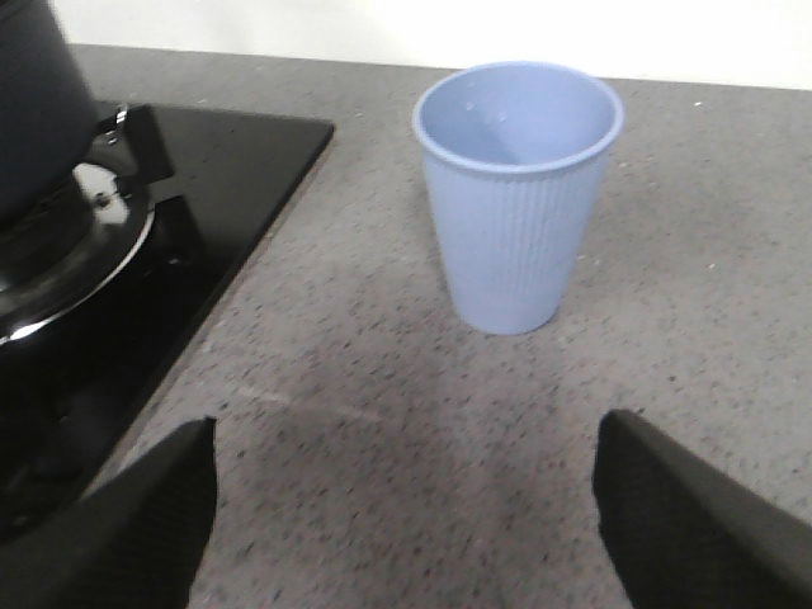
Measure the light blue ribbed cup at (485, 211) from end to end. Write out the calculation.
Actual size ≈ 11.4 cm
Opposite edges: (454, 302), (537, 62)
Apparent size = √((537 − 454)² + (302 − 62)²) = 254 px
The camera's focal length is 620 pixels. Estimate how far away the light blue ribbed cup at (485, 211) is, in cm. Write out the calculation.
Distance = focal length × actual size ÷ apparent size = 620 × 11.4 ÷ 254 = 27.8 cm
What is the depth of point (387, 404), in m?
0.281
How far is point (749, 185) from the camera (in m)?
0.370
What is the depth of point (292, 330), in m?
0.317
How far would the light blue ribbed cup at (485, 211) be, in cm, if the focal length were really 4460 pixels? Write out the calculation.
Distance = focal length × actual size ÷ apparent size = 4460 × 11.4 ÷ 254 = 200.2 cm
